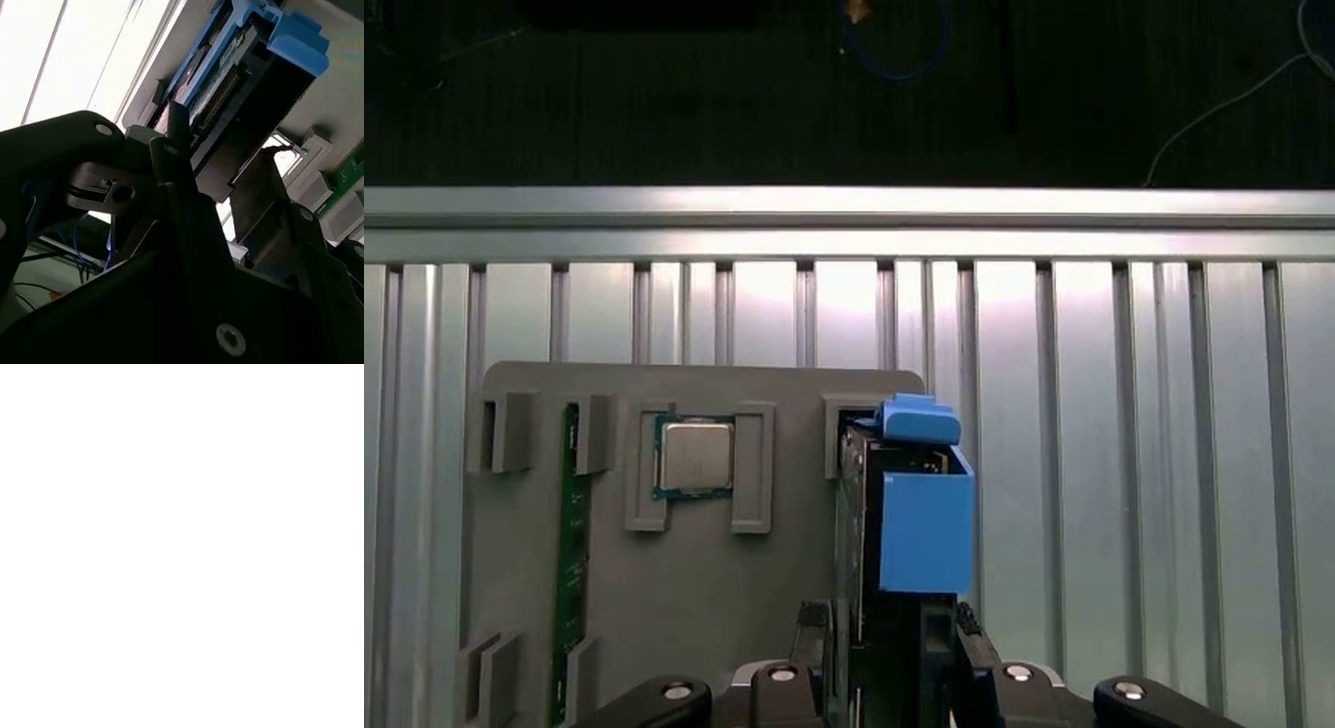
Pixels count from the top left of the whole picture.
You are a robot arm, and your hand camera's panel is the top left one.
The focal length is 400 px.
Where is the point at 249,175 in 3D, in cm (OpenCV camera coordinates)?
(2.4, -0.2, 14.3)

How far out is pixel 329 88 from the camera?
0.861ft

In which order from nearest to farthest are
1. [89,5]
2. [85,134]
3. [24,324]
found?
1. [24,324]
2. [85,134]
3. [89,5]

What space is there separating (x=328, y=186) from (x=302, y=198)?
0.024 m

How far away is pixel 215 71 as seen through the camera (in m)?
0.157

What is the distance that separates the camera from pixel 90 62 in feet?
0.894

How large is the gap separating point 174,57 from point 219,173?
5.69 inches

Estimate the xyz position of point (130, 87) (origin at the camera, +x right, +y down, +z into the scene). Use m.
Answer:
(-0.036, -0.067, 0.280)

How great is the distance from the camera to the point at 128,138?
0.378 feet

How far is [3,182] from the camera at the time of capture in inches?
3.06

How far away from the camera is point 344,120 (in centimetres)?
27.4

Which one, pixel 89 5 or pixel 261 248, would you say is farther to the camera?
pixel 89 5

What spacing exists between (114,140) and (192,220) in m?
0.033

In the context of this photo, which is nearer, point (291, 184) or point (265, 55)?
point (265, 55)

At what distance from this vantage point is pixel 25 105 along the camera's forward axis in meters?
0.294

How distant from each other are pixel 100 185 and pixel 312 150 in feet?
0.689

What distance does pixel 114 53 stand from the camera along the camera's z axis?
0.268 m
